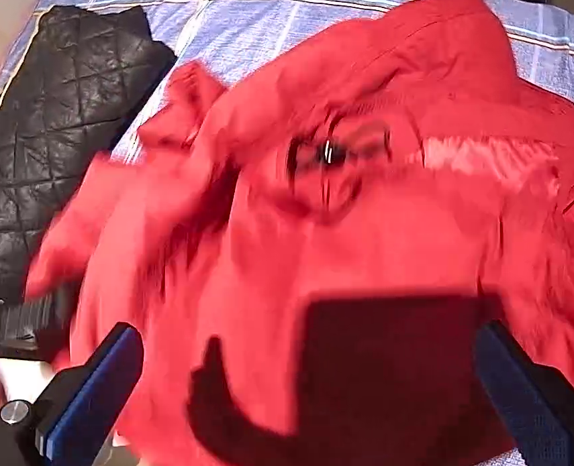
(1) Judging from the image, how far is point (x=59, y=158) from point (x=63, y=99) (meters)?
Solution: Around 0.089 m, point to point.
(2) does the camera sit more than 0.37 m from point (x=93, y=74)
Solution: yes
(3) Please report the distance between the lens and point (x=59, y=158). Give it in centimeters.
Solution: The depth is 52.8 cm.
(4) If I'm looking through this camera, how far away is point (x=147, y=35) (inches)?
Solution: 22.0 in.
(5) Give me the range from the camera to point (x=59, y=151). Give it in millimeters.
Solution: About 527 mm from the camera.
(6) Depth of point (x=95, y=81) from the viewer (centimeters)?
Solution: Looks like 52.0 cm.
